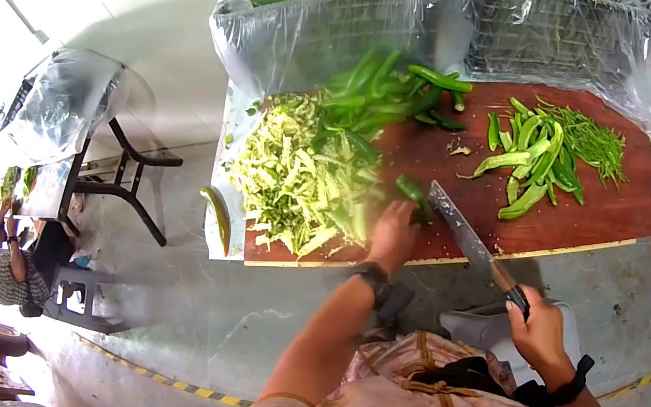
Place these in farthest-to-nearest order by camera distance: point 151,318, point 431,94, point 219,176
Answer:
1. point 151,318
2. point 219,176
3. point 431,94

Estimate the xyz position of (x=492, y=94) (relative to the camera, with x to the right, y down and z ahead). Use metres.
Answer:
(0.371, -0.252, 0.619)

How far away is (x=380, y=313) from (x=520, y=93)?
57.6 cm

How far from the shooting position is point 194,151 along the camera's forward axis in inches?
67.05

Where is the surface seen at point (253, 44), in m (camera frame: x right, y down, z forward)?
(-0.146, -0.296, 0.540)

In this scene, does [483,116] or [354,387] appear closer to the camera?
[354,387]

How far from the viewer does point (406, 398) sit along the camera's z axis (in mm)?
244

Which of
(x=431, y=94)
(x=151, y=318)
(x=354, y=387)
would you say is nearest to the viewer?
(x=354, y=387)

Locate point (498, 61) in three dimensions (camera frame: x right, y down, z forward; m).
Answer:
(0.370, -0.320, 0.576)

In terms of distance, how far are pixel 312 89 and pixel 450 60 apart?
33.2cm

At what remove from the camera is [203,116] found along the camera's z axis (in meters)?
1.437

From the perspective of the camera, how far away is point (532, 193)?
1.696 ft

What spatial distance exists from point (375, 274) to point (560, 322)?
0.272 m

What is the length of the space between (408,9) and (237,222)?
52.6 centimetres

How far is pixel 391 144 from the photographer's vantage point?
0.628 metres

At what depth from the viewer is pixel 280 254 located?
1.950ft

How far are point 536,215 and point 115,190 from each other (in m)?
1.591

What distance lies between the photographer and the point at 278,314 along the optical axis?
130.4 cm

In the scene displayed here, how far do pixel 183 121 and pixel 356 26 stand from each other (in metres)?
1.213

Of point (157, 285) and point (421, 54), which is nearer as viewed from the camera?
point (421, 54)

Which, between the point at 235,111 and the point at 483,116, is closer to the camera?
the point at 483,116

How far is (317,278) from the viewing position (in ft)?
4.282

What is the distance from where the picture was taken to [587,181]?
0.500 m
